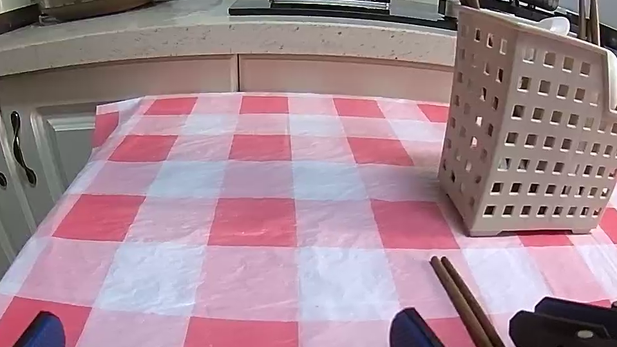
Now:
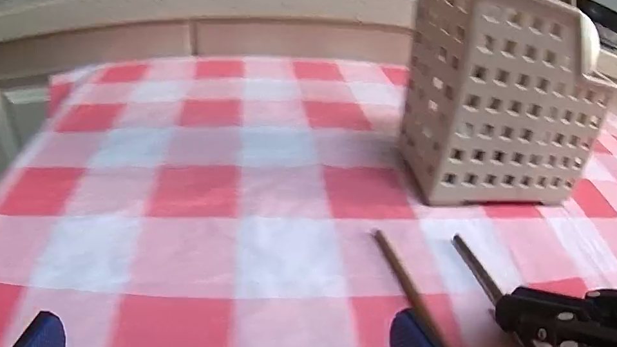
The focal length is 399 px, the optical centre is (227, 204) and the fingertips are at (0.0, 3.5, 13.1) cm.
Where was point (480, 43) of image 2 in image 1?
[518, 84]
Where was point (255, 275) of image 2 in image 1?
[316, 300]
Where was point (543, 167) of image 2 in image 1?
[573, 197]
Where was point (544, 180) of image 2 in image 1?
[574, 210]
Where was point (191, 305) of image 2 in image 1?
[258, 327]
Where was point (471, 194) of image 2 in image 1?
[508, 224]
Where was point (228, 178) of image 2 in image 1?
[283, 209]
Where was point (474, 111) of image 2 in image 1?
[512, 147]
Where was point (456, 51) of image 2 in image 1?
[497, 92]
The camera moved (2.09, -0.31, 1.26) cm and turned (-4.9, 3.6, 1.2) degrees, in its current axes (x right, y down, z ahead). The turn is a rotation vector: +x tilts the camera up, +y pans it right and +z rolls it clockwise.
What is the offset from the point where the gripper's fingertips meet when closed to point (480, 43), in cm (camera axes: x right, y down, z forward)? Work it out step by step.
Same point in image 1: (518, 84)
Lens distortion: too large to triangulate
Depth by eye ≈ 16.7 cm
Right of the camera ≈ 13.3 cm
Down from the camera ≈ -8.5 cm
From the fingertips = (right, down, depth) - fingertips = (13.3, -8.5, 16.7) - (0.0, 3.5, 13.1) = (13.3, -12.0, 3.6) cm
Between the fingers? no
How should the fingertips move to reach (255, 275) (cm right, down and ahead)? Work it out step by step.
Same point in image 1: (316, 300)
Lens distortion: too large to triangulate
Depth by eye ≈ 20.1 cm
Right of the camera = (x - centre x) * depth / focal length = (255 - 227) * 20.1 / 399 = 1.4 cm
Down from the camera = (y - centre y) * depth / focal length = (275 - 204) * 20.1 / 399 = 3.6 cm
From the fingertips = (right, down, depth) - fingertips = (1.4, 3.6, 20.1) - (0.0, 3.5, 13.1) = (1.4, 0.1, 7.0) cm
Between the fingers? no
